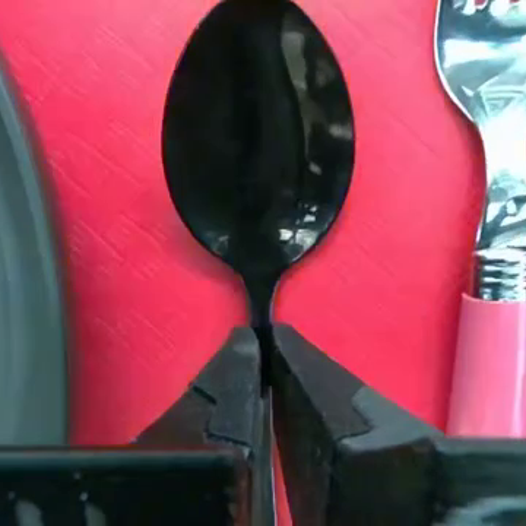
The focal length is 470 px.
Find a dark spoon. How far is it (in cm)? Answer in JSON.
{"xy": [257, 126], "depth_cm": 10.3}
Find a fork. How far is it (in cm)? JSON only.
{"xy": [507, 41], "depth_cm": 9.7}
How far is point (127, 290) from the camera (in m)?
0.123
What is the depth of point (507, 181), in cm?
10.0
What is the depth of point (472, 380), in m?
0.103
